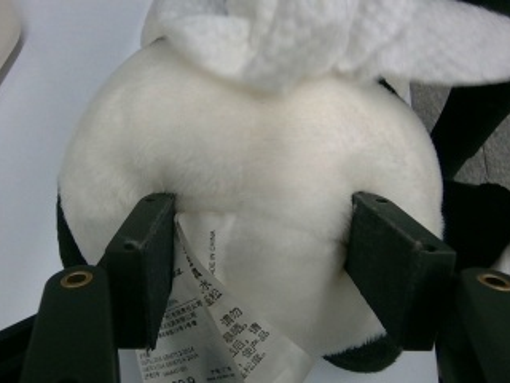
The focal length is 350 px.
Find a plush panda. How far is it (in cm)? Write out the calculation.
Pixel: (235, 123)
Endpoints: (120, 67), (440, 199)
Size in pixels = √((440 - 120)² + (199 - 67)²) = 346 px
True size ≈ 12.0 cm
Depth = focal length × true size / size in pixels = 350 × 12.0 / 346 = 12.1 cm
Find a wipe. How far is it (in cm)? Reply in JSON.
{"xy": [266, 43], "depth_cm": 10.5}
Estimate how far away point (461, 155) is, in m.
0.446
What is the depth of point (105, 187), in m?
0.105
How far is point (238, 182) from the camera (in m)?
0.114
